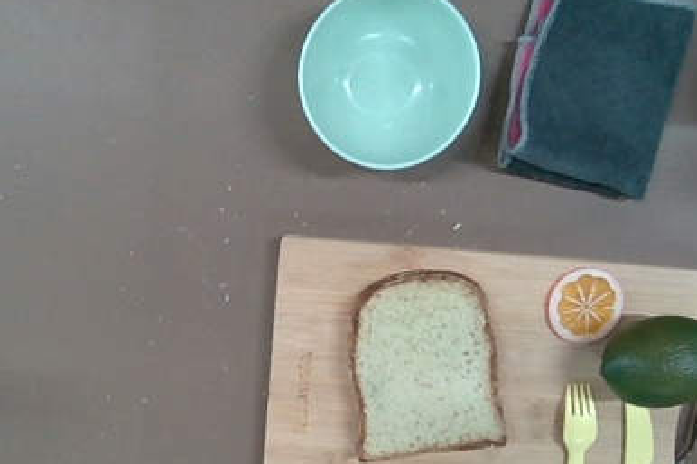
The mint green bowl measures 11.9 cm across.
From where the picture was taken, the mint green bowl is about 49.3 cm away.
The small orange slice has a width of 5.7 cm.
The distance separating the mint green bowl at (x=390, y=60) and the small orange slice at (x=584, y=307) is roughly 23.3 cm.
